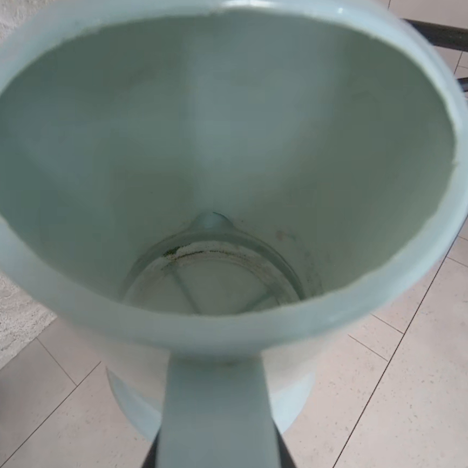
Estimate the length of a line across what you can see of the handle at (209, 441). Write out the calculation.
Actual size: about 1.8 cm
Edge pixels: (158, 441), (277, 441)
Size in pixels = 277 - 158 = 119 px
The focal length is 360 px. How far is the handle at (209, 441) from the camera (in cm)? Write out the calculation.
Depth = focal length * actual size / size in pixels = 360 * 1.8 / 119 = 5.4 cm
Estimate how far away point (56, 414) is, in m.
0.401
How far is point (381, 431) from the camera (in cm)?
35.0
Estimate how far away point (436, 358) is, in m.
0.384
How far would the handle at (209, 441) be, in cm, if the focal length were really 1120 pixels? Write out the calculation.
Depth = focal length * actual size / size in pixels = 1120 * 1.8 / 119 = 16.9 cm
